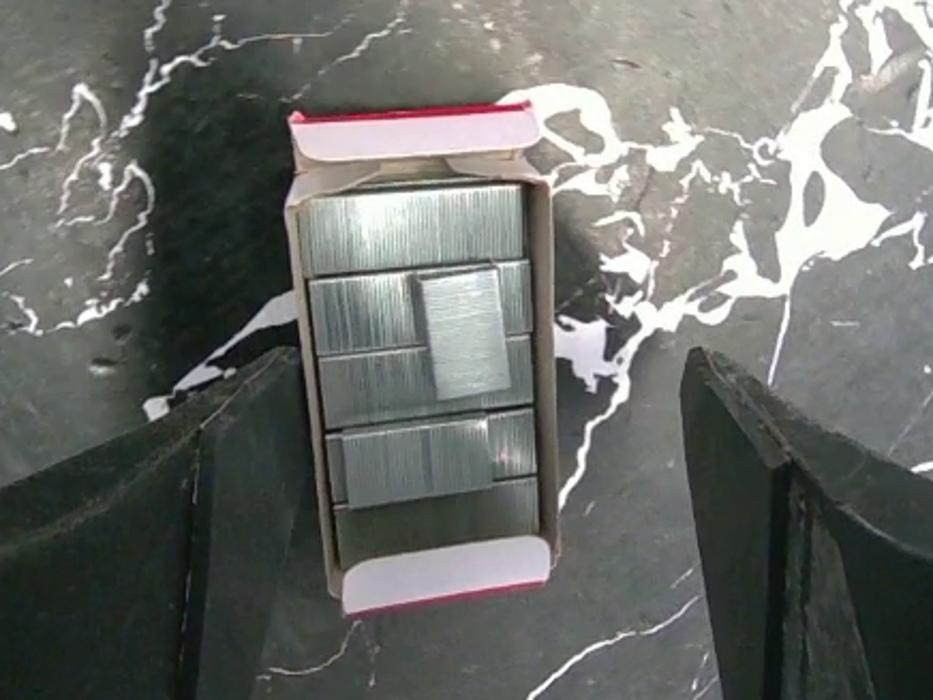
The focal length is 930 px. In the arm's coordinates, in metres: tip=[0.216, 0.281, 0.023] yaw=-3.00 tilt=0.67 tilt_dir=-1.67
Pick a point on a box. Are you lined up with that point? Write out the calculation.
Box: pixel (429, 390)
Going straight down, the gripper lands at: (492, 369)
Error right in the picture: about -0.010 m
Error up in the picture: about -0.002 m
Picture right, in the arm's axes = (cos(yaw), sin(yaw)) = (cos(-3.00), sin(-3.00)) = (-0.990, -0.141)
Picture up, in the arm's axes = (-sin(yaw), cos(yaw)) = (0.141, -0.990)
Move = error right * picture right + error up * picture up = -0.010 * (-0.990, -0.141) + (-0.002) * (0.141, -0.990) = (0.010, 0.003) m
New position = tip + move = (0.216, 0.281) + (0.010, 0.003) = (0.226, 0.284) m
Distance to move = sqrt(0.010^2 + 0.003^2) = 0.010 m
Lined up (within 0.02 m)? 0.010 < 0.02, so yes
